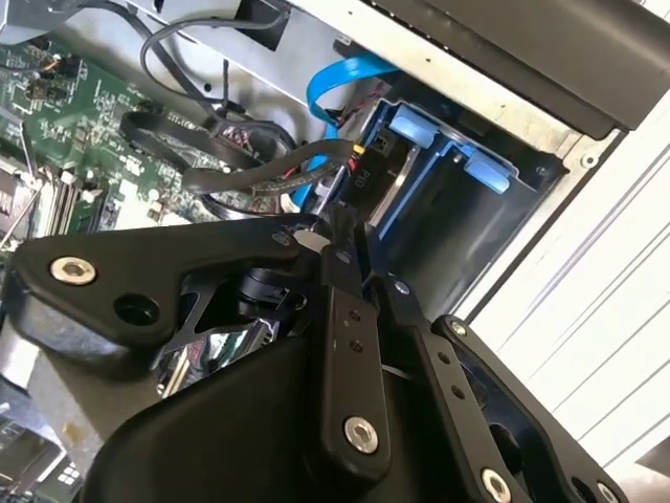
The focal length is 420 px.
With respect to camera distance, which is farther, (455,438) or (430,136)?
(430,136)

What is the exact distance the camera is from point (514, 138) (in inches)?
5.78

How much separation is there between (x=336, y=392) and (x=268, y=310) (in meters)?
0.042

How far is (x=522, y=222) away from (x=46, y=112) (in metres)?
0.347

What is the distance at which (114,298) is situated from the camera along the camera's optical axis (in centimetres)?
7.0

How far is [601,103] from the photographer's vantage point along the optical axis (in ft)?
0.407

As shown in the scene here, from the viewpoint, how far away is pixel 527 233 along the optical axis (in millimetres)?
147

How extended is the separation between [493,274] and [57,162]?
1.116 ft

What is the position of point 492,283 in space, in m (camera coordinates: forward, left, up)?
(0.158, -0.061, -0.013)

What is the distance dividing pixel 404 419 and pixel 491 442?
0.016 m

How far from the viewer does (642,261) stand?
1.004 feet

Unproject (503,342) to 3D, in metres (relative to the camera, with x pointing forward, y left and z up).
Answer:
(0.352, -0.144, -0.079)

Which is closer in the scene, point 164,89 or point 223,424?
point 223,424

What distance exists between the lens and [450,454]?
2.73 inches

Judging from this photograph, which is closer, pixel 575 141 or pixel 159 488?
pixel 159 488

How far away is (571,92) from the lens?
12.5 cm

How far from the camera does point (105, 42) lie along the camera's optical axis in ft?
0.985

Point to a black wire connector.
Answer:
(358, 174)
